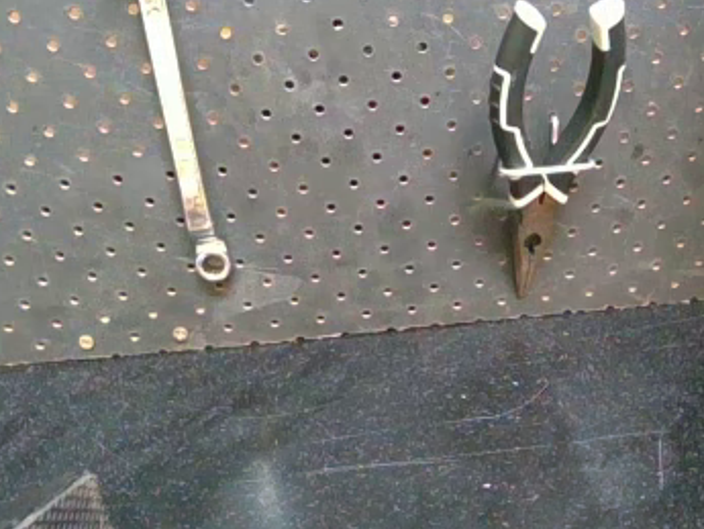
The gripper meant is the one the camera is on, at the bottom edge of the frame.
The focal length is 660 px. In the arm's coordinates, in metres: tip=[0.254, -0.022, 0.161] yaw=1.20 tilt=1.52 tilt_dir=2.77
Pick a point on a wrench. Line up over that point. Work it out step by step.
Wrench: pixel (168, 80)
Spot straight below the gripper: below the picture
Error right in the picture: about -0.127 m
Error up in the picture: about 0.232 m
Picture right, in the arm's axes = (cos(yaw), sin(yaw)) = (cos(1.20), sin(1.20)) = (0.362, 0.932)
Picture up, in the arm's axes = (-sin(yaw), cos(yaw)) = (-0.932, 0.362)
Move = error right * picture right + error up * picture up = -0.127 * (0.362, 0.932) + 0.232 * (-0.932, 0.362) = (-0.262, -0.034) m
New position = tip + move = (0.254, -0.022) + (-0.262, -0.034) = (-0.008, -0.056) m
Length of the move = sqrt((-0.262)^2 + (-0.034)^2) = 0.264 m
Lined up to begin with (within 0.02 m)? 0.264 >= 0.02, so no
